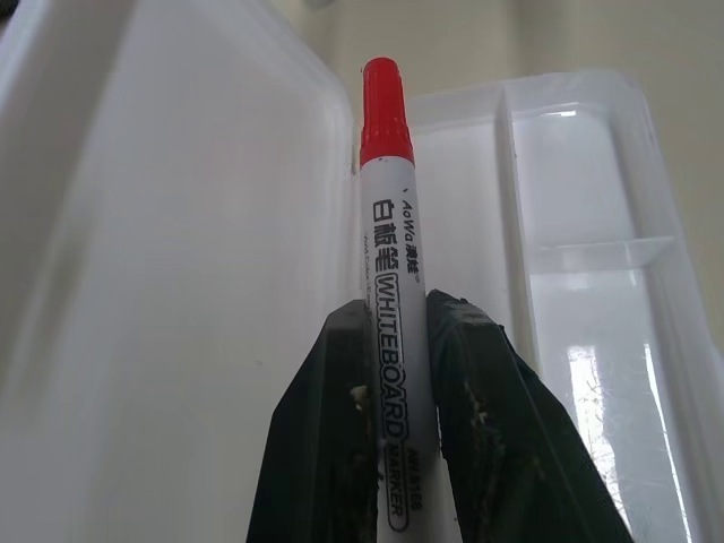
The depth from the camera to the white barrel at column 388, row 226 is 9.4 centimeters.
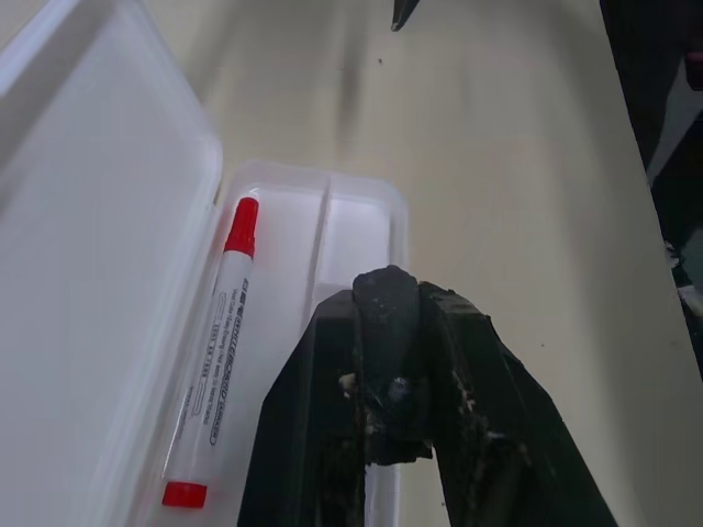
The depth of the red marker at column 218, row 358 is 16.2 centimeters.
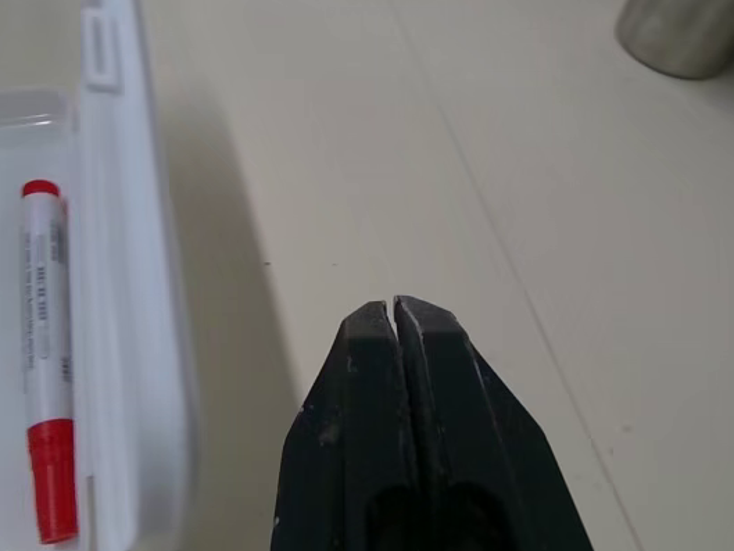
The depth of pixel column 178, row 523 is 7.8 centimeters.
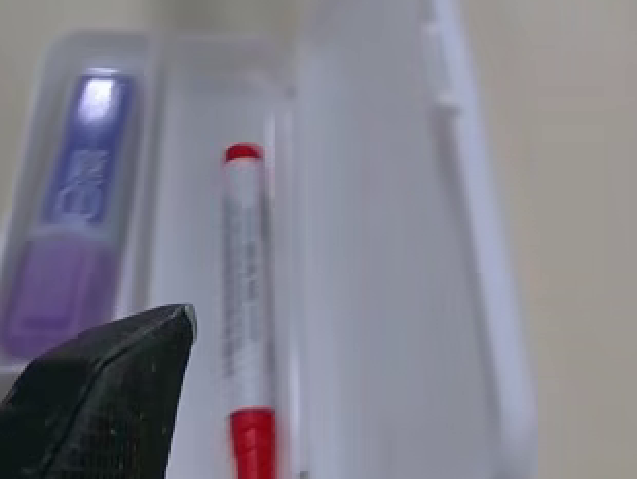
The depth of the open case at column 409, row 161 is 20.3 centimeters.
